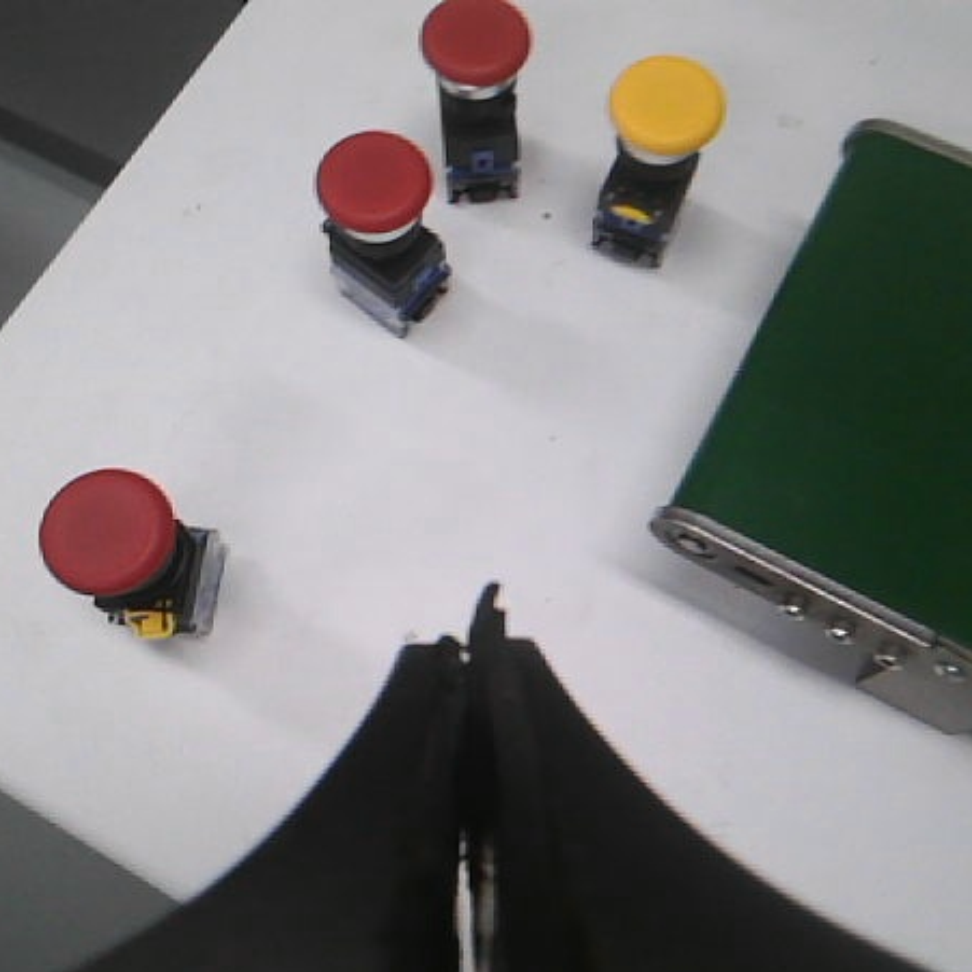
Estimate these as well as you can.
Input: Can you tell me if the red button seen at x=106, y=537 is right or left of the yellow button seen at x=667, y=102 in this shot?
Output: Left.
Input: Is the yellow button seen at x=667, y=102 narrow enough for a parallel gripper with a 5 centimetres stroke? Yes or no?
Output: Yes.
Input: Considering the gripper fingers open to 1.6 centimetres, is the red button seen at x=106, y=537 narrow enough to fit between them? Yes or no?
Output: No.
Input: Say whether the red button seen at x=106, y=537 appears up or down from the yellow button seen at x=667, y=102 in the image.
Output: Down.
